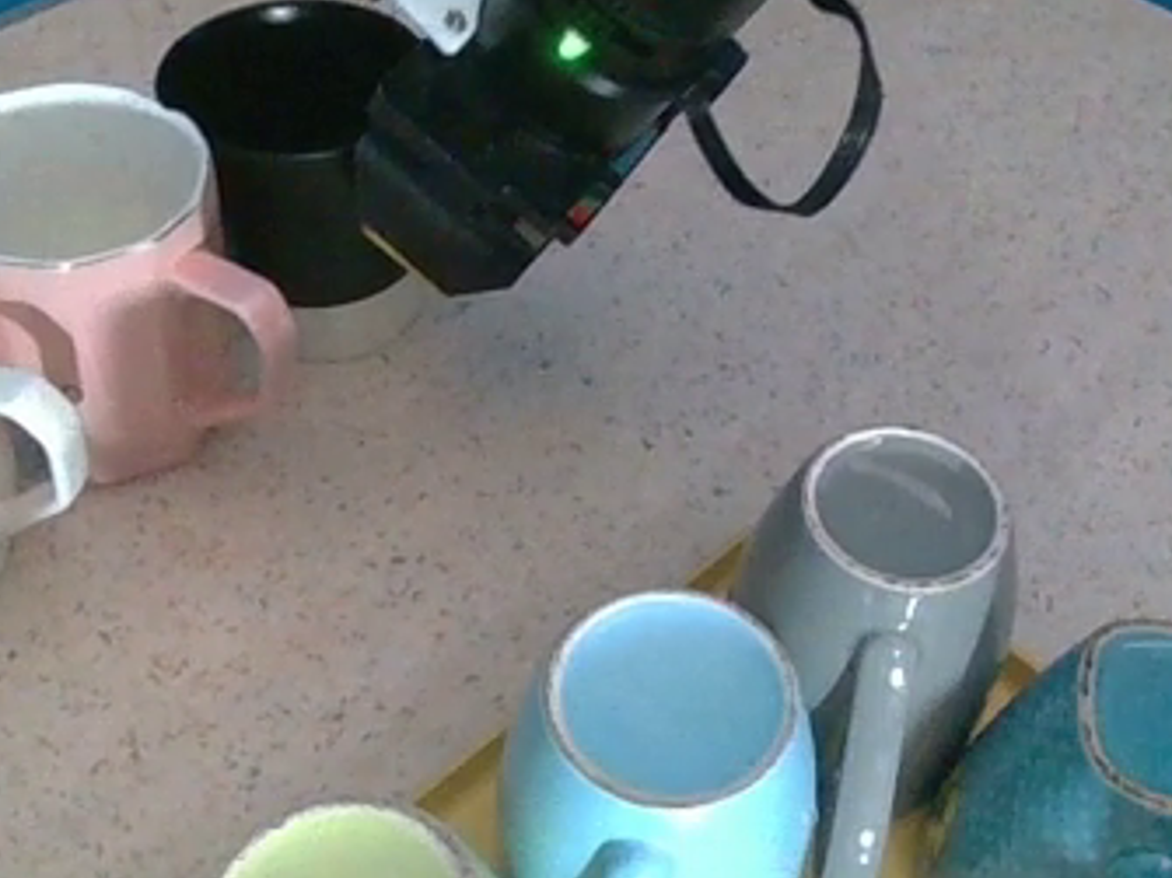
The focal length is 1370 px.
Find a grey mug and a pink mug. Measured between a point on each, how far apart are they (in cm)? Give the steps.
Grey mug: at (900, 564), depth ≈ 32.9 cm
Pink mug: at (89, 260), depth ≈ 37.1 cm
Difference in the image plane ≈ 22.8 cm
Depth difference = 37.1 - 32.9 = 4.2 cm
Distance = √(difference in the image plane² + depth difference²) = √(22.8² + 4.2²) = 23.2 cm
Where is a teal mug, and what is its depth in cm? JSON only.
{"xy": [1117, 806], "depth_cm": 29.2}
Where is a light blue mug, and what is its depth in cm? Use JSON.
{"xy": [659, 757], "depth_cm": 29.2}
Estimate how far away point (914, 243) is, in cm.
55.7
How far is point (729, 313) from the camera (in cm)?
52.7
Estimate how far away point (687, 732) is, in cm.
29.6
